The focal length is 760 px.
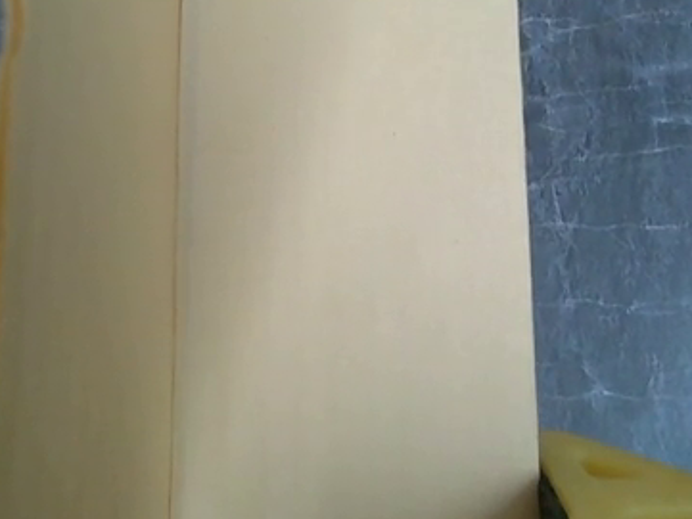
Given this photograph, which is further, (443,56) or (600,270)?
(600,270)

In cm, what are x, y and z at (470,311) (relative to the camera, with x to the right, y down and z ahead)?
(1.3, 0.5, 7.7)

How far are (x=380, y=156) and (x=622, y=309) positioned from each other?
4.81 inches

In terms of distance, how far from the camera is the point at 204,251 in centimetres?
7.2

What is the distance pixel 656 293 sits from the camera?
178 millimetres

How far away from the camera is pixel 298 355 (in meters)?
0.07

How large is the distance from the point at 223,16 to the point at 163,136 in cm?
1.4

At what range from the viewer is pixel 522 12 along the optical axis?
0.19 m

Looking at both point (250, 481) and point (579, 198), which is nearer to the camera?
point (250, 481)

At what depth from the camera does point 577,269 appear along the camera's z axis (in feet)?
0.59

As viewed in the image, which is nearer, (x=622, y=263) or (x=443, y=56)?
(x=443, y=56)

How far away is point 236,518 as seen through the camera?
7.2cm

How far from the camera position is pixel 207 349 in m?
0.07

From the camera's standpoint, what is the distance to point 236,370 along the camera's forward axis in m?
0.07

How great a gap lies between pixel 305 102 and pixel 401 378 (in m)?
0.03

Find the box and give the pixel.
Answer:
(317, 207)

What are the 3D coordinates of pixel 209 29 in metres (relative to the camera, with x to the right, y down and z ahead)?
(-0.013, -0.023, 0.073)
